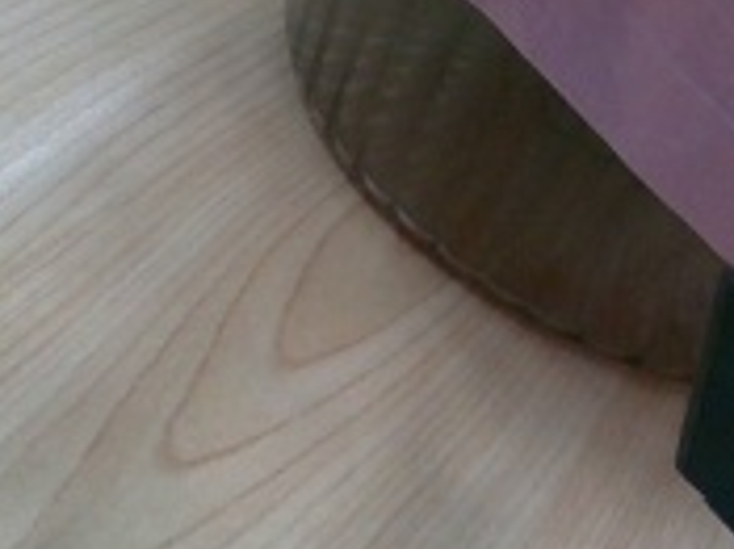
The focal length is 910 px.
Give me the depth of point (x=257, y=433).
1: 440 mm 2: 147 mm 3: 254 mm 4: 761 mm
2

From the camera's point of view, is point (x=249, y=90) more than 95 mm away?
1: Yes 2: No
1

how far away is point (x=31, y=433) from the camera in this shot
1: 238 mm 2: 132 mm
2

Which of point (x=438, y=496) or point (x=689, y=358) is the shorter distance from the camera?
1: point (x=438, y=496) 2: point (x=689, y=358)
1

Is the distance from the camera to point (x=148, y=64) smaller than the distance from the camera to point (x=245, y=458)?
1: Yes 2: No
2

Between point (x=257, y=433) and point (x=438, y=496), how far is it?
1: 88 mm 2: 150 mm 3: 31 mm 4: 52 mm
3

